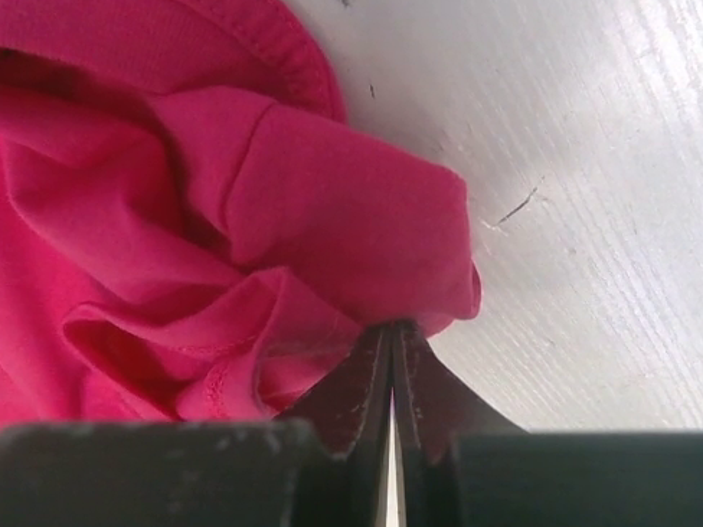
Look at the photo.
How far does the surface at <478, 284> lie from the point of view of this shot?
About 149mm.

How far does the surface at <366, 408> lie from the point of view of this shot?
About 84mm.

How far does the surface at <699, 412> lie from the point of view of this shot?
About 176mm.

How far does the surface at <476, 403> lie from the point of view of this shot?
About 85mm.

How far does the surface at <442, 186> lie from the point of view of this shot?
About 119mm.

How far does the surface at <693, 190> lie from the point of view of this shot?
About 125mm.

